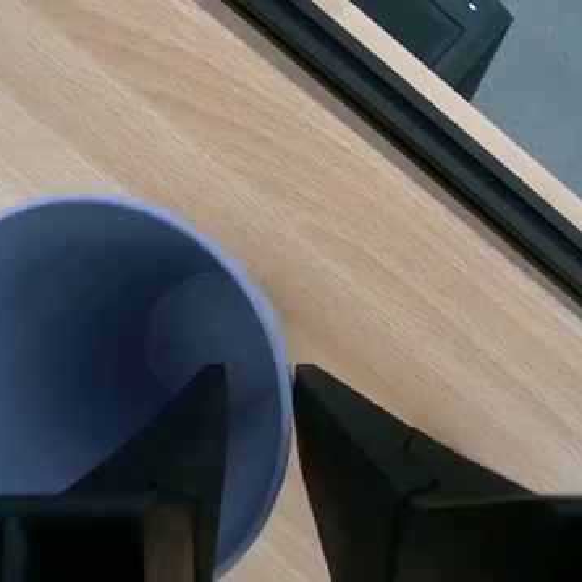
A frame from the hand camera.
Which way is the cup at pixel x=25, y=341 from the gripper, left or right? Going by the photo, left.
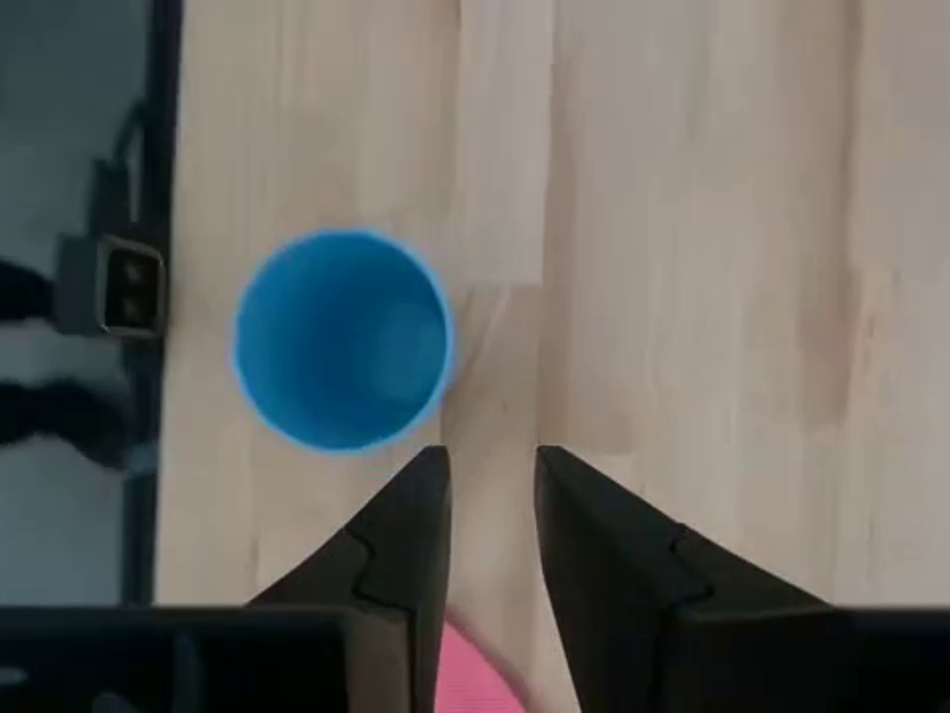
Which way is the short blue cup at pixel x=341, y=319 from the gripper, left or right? Going by the photo, left.
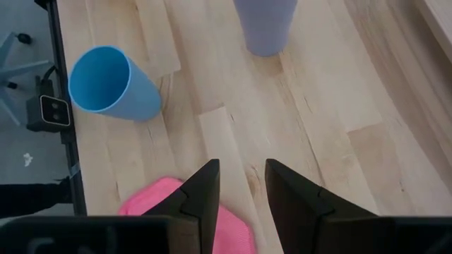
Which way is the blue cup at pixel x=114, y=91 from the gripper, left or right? Going by the photo, left.
